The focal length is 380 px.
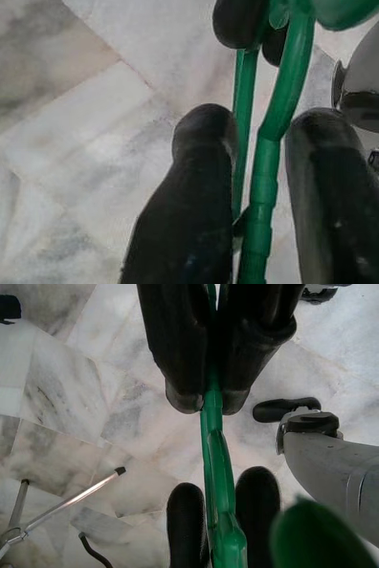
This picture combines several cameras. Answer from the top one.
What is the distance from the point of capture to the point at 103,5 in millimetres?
862

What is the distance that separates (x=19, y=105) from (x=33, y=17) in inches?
8.18

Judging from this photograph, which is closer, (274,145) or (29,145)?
(274,145)

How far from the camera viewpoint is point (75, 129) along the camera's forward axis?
0.793 meters

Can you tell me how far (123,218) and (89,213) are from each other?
6.5 centimetres

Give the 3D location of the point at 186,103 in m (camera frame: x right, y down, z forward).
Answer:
(-0.005, -0.079, 0.785)

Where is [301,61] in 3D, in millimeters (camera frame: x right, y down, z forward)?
(27, -19, 88)

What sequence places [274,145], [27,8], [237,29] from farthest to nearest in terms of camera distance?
[27,8]
[237,29]
[274,145]

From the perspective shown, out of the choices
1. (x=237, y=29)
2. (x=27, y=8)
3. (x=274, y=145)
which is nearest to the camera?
(x=274, y=145)

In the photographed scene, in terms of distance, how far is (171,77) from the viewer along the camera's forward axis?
80.3 cm

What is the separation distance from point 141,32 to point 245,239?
2.614ft

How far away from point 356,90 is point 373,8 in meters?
0.330

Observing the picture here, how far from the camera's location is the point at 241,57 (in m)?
0.131

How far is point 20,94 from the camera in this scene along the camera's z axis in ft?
2.706

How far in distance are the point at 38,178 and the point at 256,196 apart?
0.749 meters

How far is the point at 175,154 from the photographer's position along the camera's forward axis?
8.2cm

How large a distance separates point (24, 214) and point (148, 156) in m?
0.251

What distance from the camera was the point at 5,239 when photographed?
0.753 m

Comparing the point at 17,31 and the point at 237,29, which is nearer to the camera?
the point at 237,29

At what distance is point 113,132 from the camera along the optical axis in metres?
0.783

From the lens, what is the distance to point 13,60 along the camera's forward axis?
848 mm

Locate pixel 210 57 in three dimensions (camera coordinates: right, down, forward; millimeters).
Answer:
(46, -179, 806)

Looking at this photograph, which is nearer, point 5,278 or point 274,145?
point 274,145
